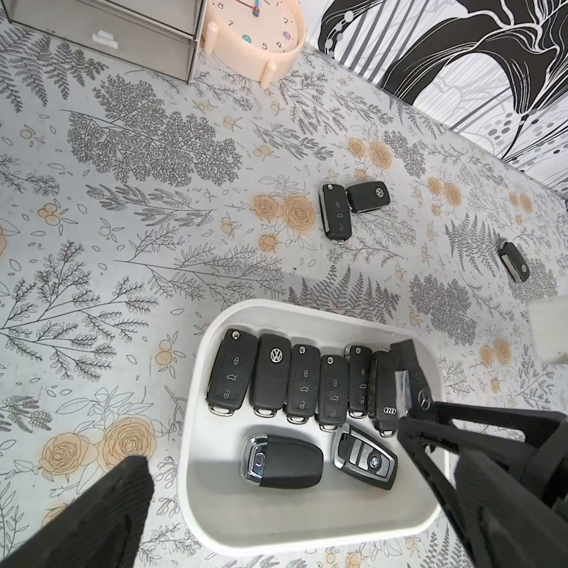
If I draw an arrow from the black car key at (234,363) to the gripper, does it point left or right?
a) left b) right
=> b) right
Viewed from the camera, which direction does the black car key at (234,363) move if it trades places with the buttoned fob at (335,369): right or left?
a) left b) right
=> b) right
